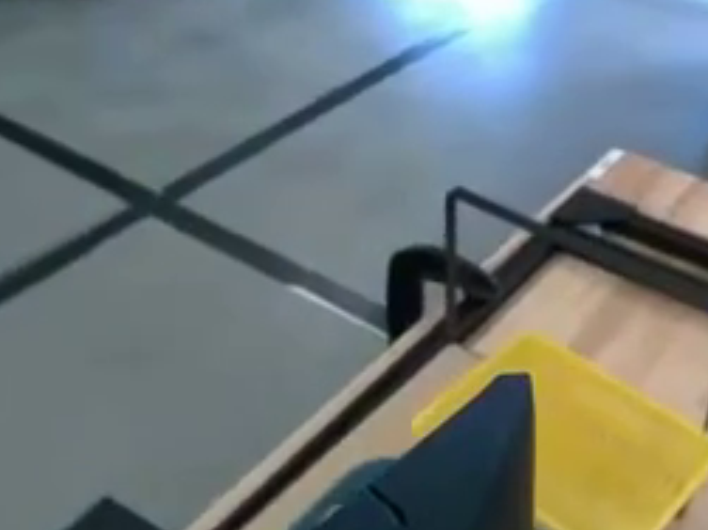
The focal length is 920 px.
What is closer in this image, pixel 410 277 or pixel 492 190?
pixel 410 277

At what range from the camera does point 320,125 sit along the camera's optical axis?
2.748 meters

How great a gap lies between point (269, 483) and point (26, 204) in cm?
201.7

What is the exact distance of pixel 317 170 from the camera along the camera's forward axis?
8.369 feet

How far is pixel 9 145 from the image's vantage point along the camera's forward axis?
270.9 centimetres

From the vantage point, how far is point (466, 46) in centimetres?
315.5

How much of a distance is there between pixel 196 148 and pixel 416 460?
8.665ft

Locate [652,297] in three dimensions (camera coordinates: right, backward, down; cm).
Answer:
(26.1, -77.1, 2.9)

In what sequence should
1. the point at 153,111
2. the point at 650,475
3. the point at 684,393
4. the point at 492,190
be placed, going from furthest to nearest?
1. the point at 153,111
2. the point at 492,190
3. the point at 684,393
4. the point at 650,475

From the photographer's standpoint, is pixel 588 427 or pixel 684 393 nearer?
pixel 588 427

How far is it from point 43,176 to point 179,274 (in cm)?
59.9

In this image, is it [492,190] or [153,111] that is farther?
[153,111]

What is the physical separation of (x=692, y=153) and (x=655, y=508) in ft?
7.378

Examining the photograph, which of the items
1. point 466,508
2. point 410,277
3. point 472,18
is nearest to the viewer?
point 466,508

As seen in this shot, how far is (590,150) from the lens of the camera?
2594 mm

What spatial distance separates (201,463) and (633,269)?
1.167m

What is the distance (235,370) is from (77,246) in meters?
0.604

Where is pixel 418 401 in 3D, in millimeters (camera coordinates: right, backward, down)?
(47, -639, 95)

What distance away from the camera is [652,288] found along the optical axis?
78.0 cm

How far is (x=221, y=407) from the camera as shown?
1883 mm

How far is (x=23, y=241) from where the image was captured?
2361 mm

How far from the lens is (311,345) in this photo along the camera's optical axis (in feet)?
6.576

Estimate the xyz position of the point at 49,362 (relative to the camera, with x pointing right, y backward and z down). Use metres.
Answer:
(-0.600, -2.017, 0.197)
